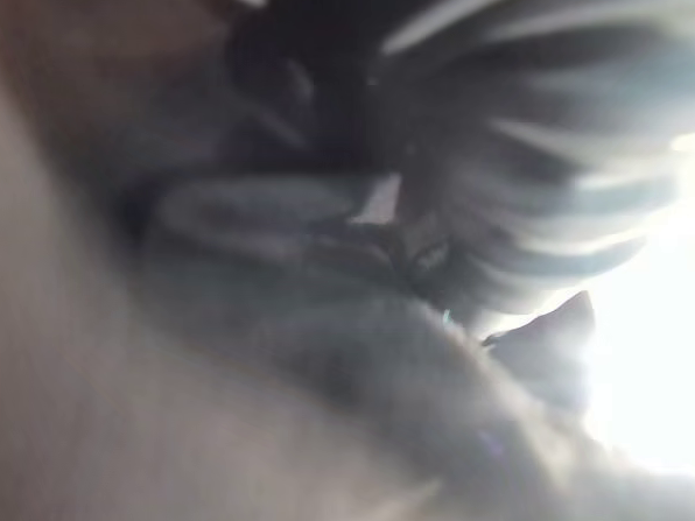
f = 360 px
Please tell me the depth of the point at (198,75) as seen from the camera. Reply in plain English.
The point at (198,75) is at a depth of 3.1 inches.
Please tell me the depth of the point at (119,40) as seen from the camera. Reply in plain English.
The point at (119,40) is at a depth of 4.0 inches.
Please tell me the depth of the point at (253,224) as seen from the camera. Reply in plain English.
The point at (253,224) is at a depth of 2.8 inches.
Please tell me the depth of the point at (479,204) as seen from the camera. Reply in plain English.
The point at (479,204) is at a depth of 2.4 inches.
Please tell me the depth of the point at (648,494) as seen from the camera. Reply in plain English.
The point at (648,494) is at a depth of 2.0 inches.
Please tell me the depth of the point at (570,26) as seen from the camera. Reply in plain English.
The point at (570,26) is at a depth of 1.5 inches.
